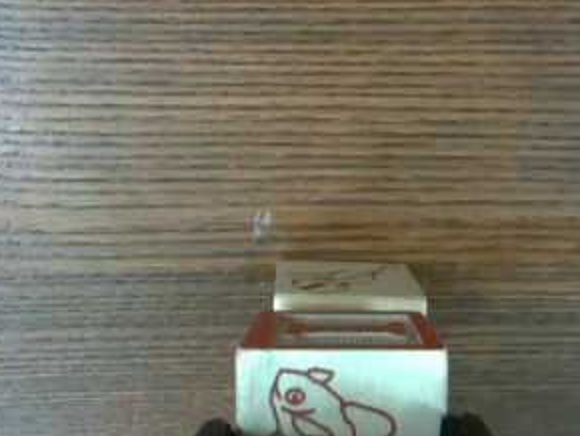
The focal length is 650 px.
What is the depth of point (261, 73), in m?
0.149
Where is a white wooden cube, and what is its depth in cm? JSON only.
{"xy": [343, 373], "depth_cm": 9.1}
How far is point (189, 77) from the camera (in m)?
0.148
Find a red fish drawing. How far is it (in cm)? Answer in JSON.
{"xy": [333, 431], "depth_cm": 9.1}
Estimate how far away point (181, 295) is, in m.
0.156
